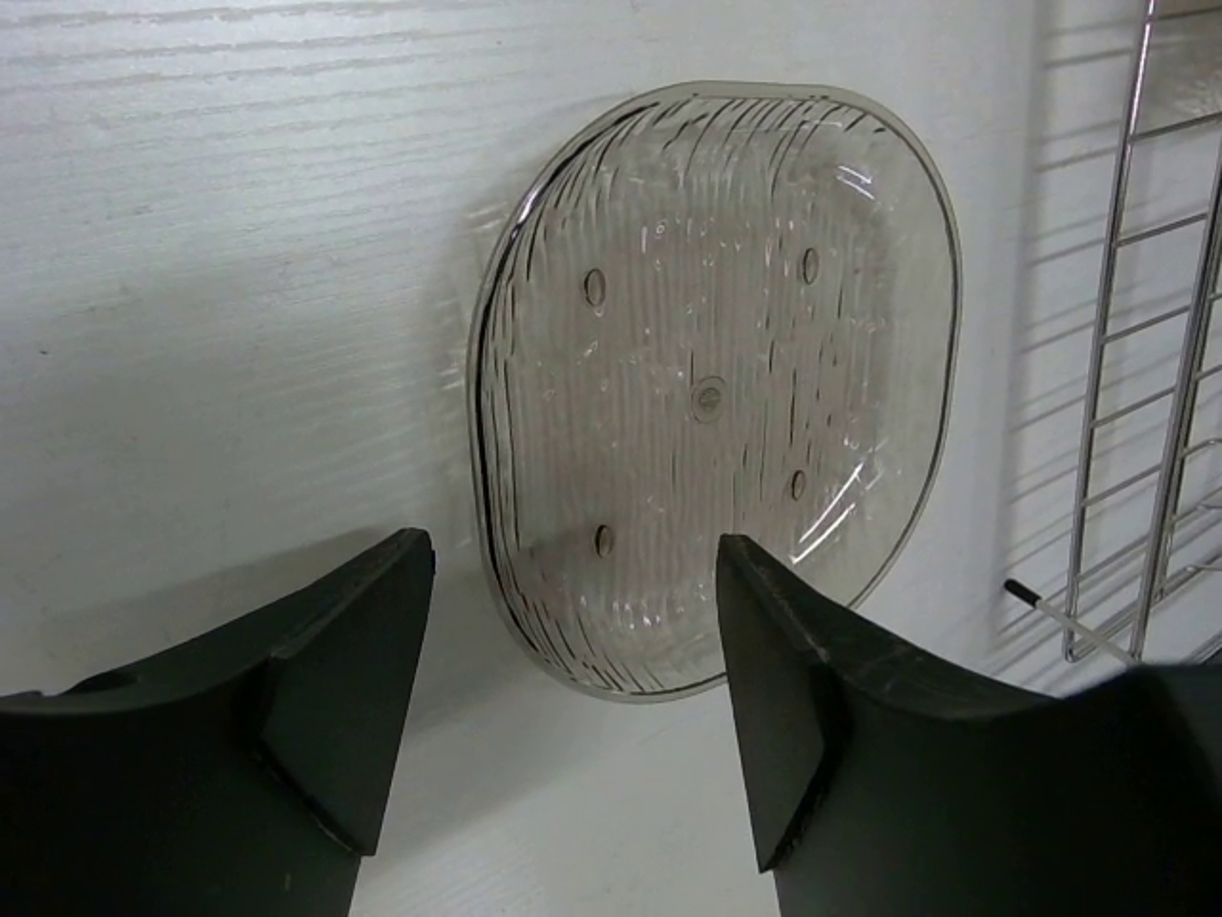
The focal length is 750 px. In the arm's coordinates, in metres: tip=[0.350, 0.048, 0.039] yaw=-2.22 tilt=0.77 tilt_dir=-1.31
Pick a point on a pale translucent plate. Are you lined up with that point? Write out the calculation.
Pale translucent plate: at (718, 314)
Spot straight below the gripper: (505, 503)
Offset right in the picture ≈ 0.060 m
Offset up in the picture ≈ 0.040 m
Picture right, in the arm's axes = (cos(yaw), sin(yaw)) = (cos(-2.22), sin(-2.22)) = (-0.605, -0.797)
Picture up, in the arm's axes = (-sin(yaw), cos(yaw)) = (0.797, -0.605)
Move = offset right × picture right + offset up × picture up = 0.060 × (-0.605, -0.797) + 0.040 × (0.797, -0.605) = (-0.004, -0.072) m
Target = tip + move = (0.350, 0.048) + (-0.004, -0.072) = (0.346, -0.024) m
Distance to move = √((-0.004)² + (-0.072)²) = 0.072 m
Lined up (within 0.02 m)? 0.072 ≥ 0.02, so no
